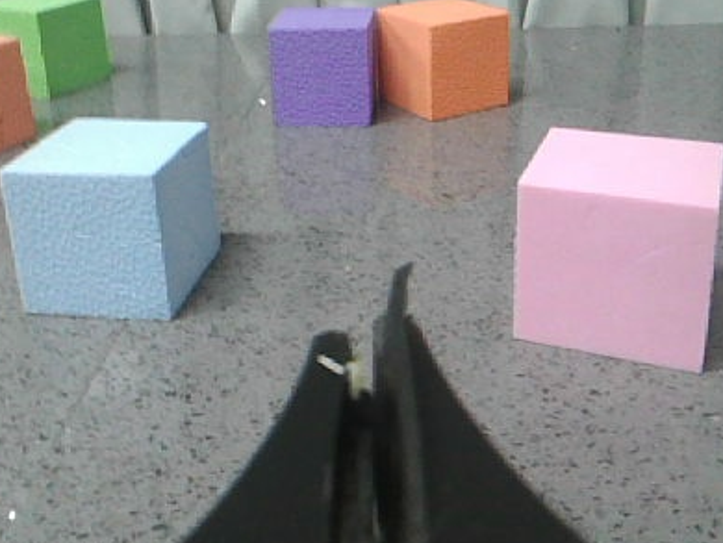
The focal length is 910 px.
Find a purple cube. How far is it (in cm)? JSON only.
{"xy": [323, 45], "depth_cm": 53.1}
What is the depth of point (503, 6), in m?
0.765
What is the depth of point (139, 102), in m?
0.609
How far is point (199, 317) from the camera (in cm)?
34.6
